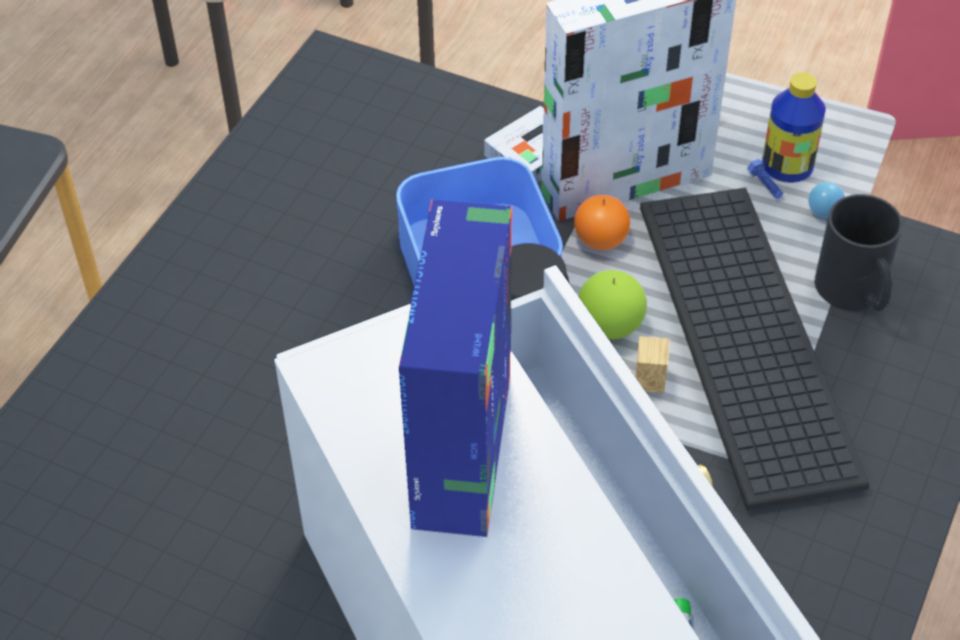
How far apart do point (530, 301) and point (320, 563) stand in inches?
13.66

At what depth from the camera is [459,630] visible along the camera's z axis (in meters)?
1.259

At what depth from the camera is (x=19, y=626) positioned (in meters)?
1.587

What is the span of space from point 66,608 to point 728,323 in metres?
0.763

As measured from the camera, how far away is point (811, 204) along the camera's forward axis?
6.255 feet

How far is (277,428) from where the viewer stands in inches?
68.38

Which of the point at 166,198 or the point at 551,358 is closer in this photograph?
the point at 551,358

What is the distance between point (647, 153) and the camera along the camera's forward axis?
1.895 m

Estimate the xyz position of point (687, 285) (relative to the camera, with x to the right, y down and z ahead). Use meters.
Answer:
(0.234, -0.039, 1.839)

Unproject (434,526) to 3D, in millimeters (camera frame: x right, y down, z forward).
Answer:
(-37, 166, 1309)

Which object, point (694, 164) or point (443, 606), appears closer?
point (443, 606)

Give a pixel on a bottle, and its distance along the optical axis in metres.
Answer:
(794,130), 1.897 metres

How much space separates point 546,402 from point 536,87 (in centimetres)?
167.8

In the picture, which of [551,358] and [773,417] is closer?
[551,358]

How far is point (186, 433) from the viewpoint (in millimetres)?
1734

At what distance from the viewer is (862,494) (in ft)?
5.500

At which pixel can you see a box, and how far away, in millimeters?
(631, 96), 1813 millimeters

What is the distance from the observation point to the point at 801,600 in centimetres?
159.8

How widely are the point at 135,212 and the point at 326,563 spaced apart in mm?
1517
